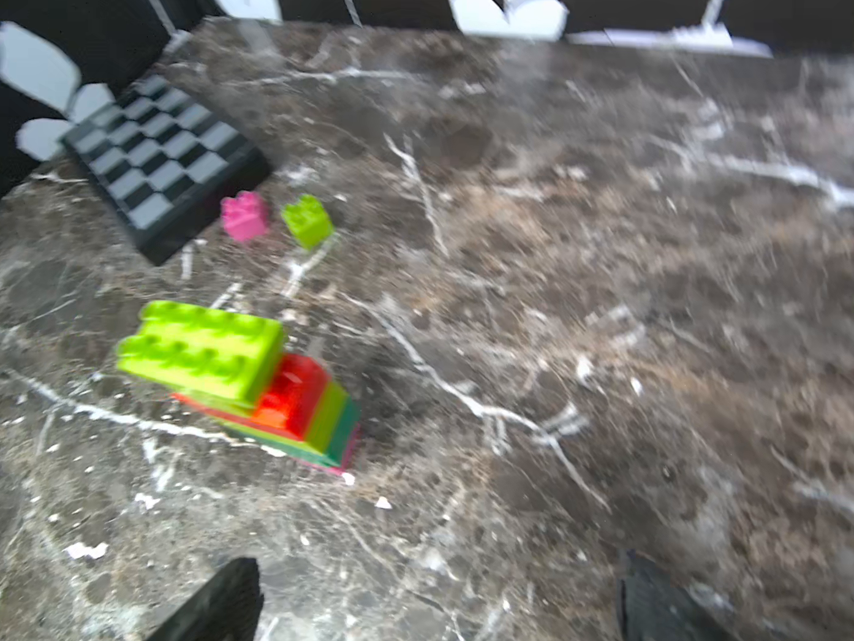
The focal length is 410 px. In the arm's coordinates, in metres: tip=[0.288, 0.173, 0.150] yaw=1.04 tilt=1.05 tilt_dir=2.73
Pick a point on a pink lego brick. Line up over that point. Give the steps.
Pink lego brick: at (245, 224)
Spot straight below the gripper: (489, 601)
Offset right in the picture ~ -0.201 m
Offset up in the picture ~ 0.271 m
Picture right, in the arm's axes = (cos(yaw), sin(yaw)) = (cos(1.04), sin(1.04)) = (0.506, 0.862)
Picture up, in the arm's axes = (-sin(yaw), cos(yaw)) = (-0.862, 0.506)
Move = offset right * picture right + offset up * picture up = -0.201 * (0.506, 0.862) + 0.271 * (-0.862, 0.506) = (-0.335, -0.036) m
Target = tip + move = (0.288, 0.173) + (-0.335, -0.036) = (-0.047, 0.137) m
Length of the move = sqrt((-0.335)**2 + (-0.036)**2) = 0.337 m
Lined up before the move (within 0.02 m)? 0.337 >= 0.02, so no
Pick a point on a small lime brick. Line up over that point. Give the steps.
Small lime brick: at (307, 219)
Spot straight below the gripper: (489, 601)
Offset right in the picture ~ -0.135 m
Offset up in the picture ~ 0.257 m
Picture right, in the arm's axes = (cos(yaw), sin(yaw)) = (cos(1.04), sin(1.04)) = (0.506, 0.862)
Picture up, in the arm's axes = (-sin(yaw), cos(yaw)) = (-0.862, 0.506)
Move = offset right * picture right + offset up * picture up = -0.135 * (0.506, 0.862) + 0.257 * (-0.862, 0.506) = (-0.290, 0.014) m
Target = tip + move = (0.288, 0.173) + (-0.290, 0.014) = (-0.002, 0.187) m
Length of the move = sqrt((-0.290)**2 + 0.014**2) = 0.290 m
Lined up before the move (within 0.02 m)? 0.290 >= 0.02, so no
